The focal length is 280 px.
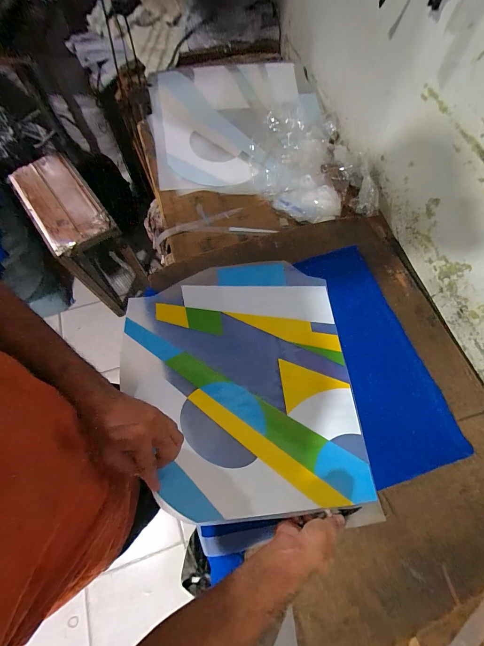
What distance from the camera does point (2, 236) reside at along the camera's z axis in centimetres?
107.2

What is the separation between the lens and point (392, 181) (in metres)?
0.734

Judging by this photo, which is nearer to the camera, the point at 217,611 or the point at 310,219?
the point at 217,611

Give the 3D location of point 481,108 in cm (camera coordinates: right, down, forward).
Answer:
(43.4, -38.7, 50.0)

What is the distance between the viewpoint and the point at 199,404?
51.7cm

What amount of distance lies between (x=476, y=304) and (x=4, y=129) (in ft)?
6.183

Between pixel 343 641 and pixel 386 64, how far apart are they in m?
1.192

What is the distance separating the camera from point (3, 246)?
1.087m

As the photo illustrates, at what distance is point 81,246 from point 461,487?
1.257m

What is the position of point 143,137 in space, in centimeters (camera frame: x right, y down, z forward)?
(-30.3, -57.1, 85.1)

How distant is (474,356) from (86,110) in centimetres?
203.1

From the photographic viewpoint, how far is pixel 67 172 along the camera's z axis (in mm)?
1081

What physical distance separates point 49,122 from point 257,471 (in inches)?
76.89

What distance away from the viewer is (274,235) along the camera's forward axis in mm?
729

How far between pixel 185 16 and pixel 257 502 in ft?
4.677

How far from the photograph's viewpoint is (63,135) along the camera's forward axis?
153.1 cm

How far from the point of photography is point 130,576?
3.548ft

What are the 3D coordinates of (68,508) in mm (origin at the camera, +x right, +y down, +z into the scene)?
(-186, 199, 296)

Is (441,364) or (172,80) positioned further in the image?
(172,80)

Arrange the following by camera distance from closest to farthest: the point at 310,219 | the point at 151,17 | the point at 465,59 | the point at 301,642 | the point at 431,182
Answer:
the point at 301,642
the point at 465,59
the point at 431,182
the point at 310,219
the point at 151,17

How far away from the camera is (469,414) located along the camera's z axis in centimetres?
56.4

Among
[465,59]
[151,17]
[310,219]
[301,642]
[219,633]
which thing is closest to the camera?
[219,633]

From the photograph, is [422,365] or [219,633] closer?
[219,633]
